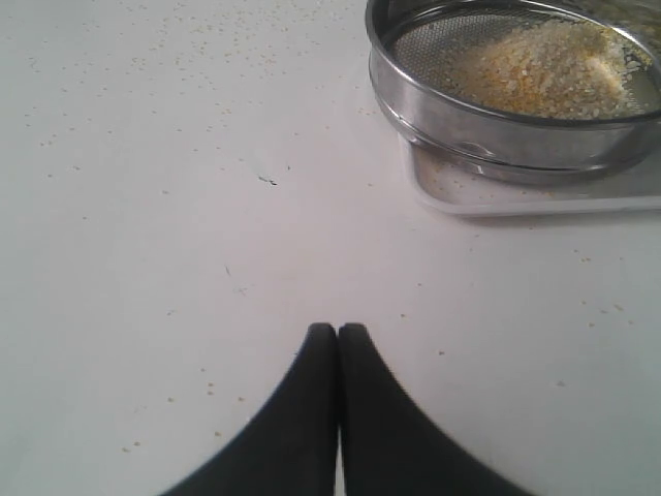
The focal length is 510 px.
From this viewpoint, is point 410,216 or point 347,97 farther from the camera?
point 347,97

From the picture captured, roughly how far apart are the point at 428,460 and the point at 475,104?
0.23 m

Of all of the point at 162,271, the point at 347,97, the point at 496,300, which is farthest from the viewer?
the point at 347,97

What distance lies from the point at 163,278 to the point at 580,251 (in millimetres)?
223

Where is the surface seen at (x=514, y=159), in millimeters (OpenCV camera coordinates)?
(102, -36, 279)

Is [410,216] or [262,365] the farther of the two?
[410,216]

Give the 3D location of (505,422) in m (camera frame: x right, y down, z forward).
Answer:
(0.074, 0.082, 0.213)

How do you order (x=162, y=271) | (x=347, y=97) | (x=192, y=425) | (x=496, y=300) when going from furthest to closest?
(x=347, y=97)
(x=162, y=271)
(x=496, y=300)
(x=192, y=425)

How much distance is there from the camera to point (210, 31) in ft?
1.43

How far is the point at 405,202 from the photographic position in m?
0.30

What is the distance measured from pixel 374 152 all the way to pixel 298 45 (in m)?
0.14

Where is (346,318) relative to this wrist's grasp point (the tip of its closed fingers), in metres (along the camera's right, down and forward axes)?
(0.007, 0.014, 0.131)

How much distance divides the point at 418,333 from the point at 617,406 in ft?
0.28

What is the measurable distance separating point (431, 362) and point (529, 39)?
23.4cm

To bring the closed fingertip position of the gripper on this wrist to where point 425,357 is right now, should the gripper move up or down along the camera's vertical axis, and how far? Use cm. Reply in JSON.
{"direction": "down", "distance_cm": 2.9}

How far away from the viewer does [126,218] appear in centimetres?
30.2

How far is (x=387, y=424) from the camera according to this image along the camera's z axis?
76mm

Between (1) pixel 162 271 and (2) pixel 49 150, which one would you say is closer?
(1) pixel 162 271

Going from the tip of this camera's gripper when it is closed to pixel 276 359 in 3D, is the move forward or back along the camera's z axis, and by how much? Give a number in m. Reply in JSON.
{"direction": "forward", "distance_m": 0.117}

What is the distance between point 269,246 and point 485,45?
218 millimetres

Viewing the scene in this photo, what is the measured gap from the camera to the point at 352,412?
8.0 centimetres

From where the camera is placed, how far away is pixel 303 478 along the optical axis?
62 mm

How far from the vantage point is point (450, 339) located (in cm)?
24.1

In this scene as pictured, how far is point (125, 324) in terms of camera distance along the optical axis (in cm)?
25.4

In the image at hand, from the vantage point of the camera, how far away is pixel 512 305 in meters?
0.25

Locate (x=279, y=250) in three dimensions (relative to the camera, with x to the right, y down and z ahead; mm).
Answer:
(-27, 14, 281)

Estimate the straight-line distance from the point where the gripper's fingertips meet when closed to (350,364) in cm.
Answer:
2.6
